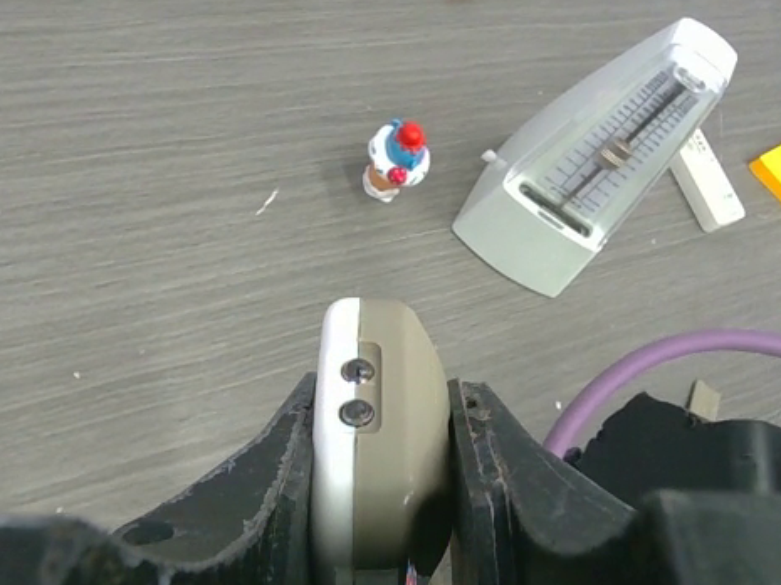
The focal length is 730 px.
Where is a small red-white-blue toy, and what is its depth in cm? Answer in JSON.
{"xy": [395, 170], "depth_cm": 45.4}
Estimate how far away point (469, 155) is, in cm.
55.1
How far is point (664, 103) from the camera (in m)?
0.391
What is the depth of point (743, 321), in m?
0.593
